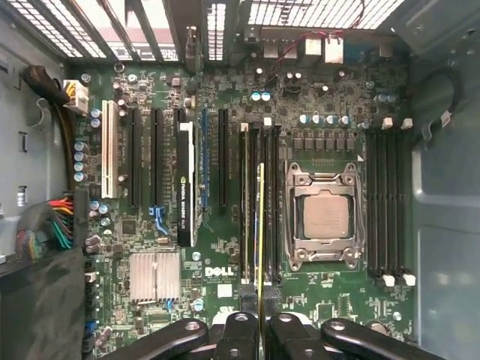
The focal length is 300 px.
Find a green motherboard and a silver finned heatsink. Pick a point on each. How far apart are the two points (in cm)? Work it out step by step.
Green motherboard: pixel (330, 301), depth ≈ 28.6 cm
Silver finned heatsink: pixel (155, 277), depth ≈ 26.4 cm
Gap across the image ≈ 16.5 cm
Depth gap = 28.6 − 26.4 = 2.2 cm
Total distance = √(gap across the image² + depth gap²) = √(16.5² + 2.2²) = 16.6 cm
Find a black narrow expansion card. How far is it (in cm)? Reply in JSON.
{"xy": [185, 184], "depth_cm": 20.8}
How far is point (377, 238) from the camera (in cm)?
28.9
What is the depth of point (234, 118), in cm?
28.2
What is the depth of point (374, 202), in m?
0.288
